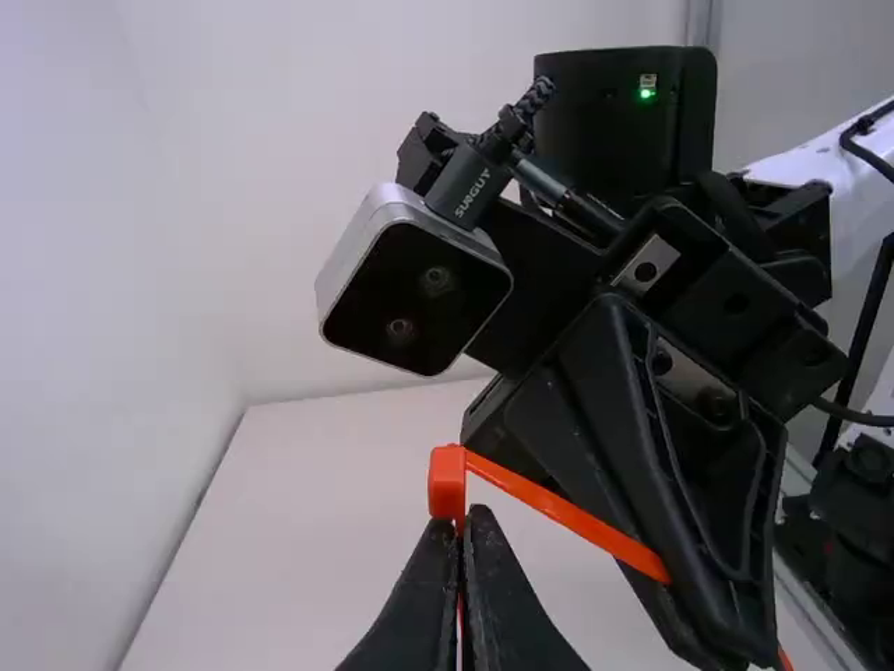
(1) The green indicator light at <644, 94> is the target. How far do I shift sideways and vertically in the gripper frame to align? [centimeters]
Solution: 6.9 to the right and 6.6 up
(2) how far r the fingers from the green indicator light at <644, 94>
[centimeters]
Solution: 17.9
